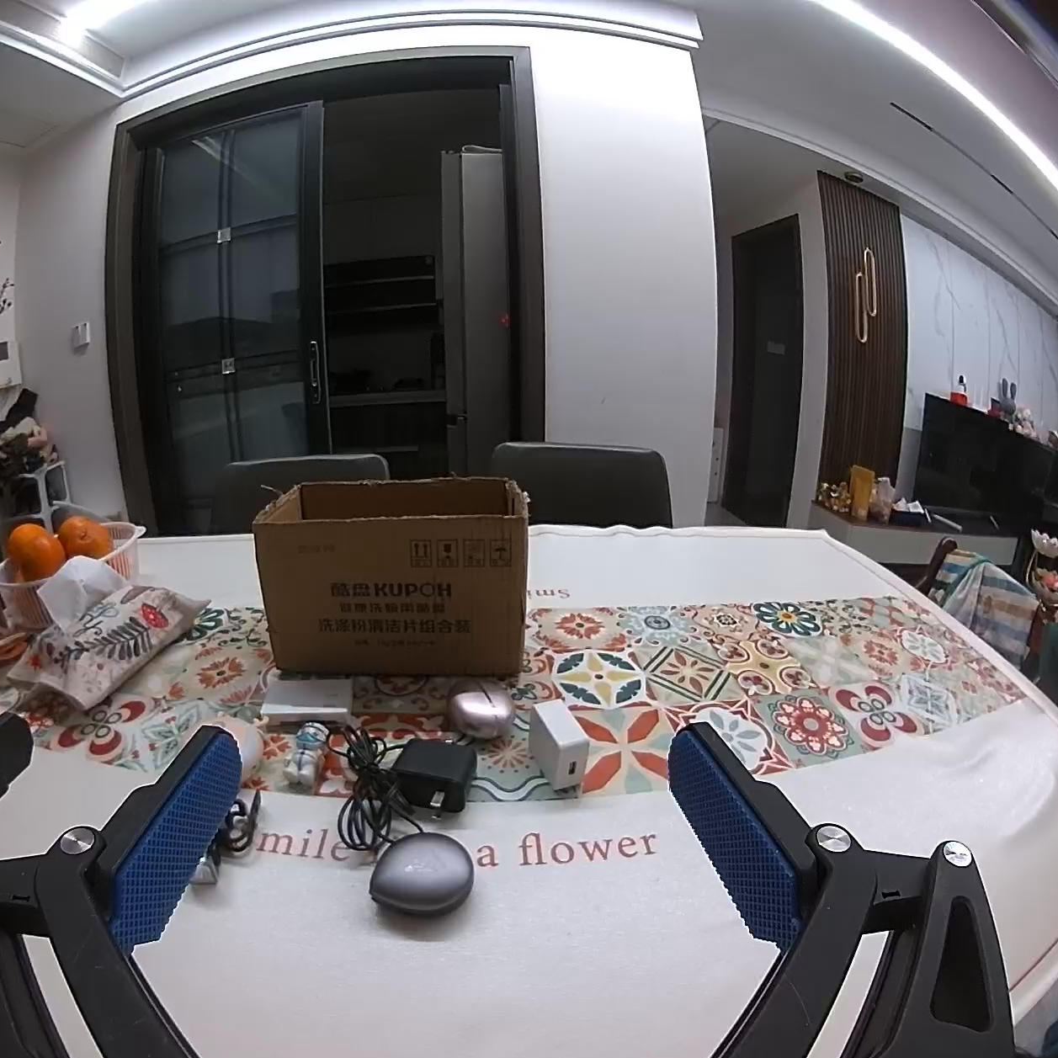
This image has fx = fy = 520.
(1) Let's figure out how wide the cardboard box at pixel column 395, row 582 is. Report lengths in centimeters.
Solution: The cardboard box at pixel column 395, row 582 measures 22.6 cm across.
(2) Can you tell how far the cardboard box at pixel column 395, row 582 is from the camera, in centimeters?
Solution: From the viewpoint of this photo, the cardboard box at pixel column 395, row 582 is 42.1 cm away.
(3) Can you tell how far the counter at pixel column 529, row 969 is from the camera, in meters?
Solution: Measured from the camera, the counter at pixel column 529, row 969 is 0.211 m away.
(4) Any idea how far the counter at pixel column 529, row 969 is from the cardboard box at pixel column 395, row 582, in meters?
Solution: distance from the counter at pixel column 529, row 969 to the cardboard box at pixel column 395, row 582 is roughly 0.302 m
